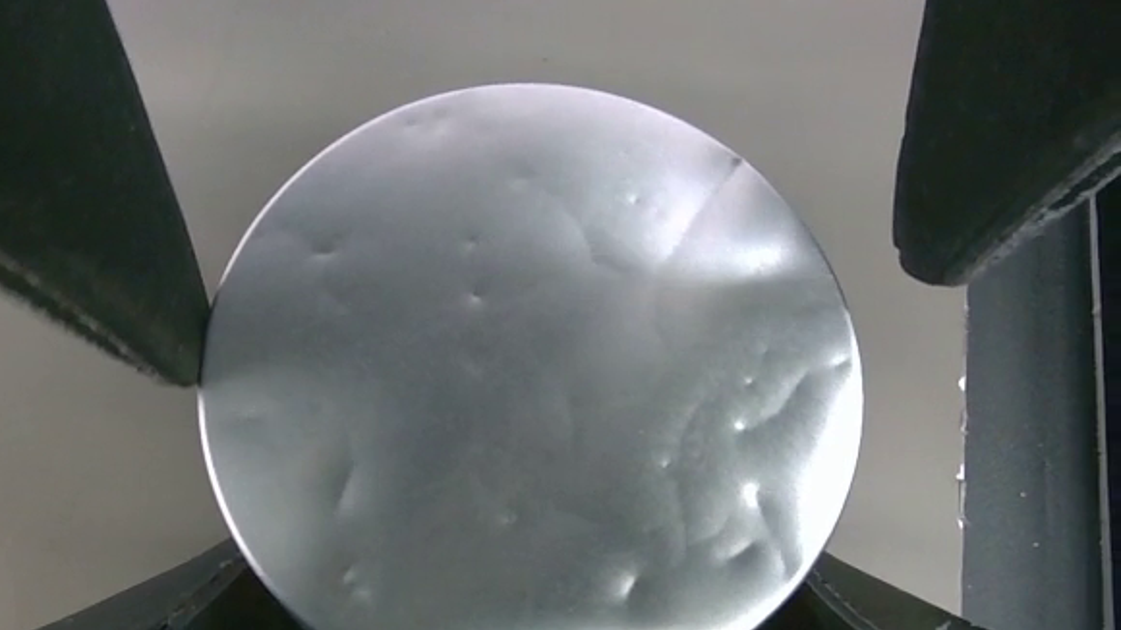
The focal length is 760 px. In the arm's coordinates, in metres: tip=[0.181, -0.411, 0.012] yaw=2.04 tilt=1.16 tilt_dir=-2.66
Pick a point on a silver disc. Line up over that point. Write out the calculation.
Silver disc: pixel (530, 393)
Where the gripper would land: (517, 511)
Offset right in the image: about 0.004 m
Offset up in the image: about 0.004 m
Image right, in the arm's axes = (cos(yaw), sin(yaw)) = (cos(2.04), sin(2.04)) = (-0.452, 0.892)
Image up, in the arm's axes = (-sin(yaw), cos(yaw)) = (-0.892, -0.452)
Move = offset right * image right + offset up * image up = 0.004 * (-0.452, 0.892) + 0.004 * (-0.892, -0.452) = (-0.005, 0.002) m
Target = tip + move = (0.181, -0.411) + (-0.005, 0.002) = (0.176, -0.409) m
Length of the move = sqrt((-0.005)^2 + 0.002^2) = 0.005 m
Lined up already (within 0.02 m)? 0.005 < 0.02, so yes
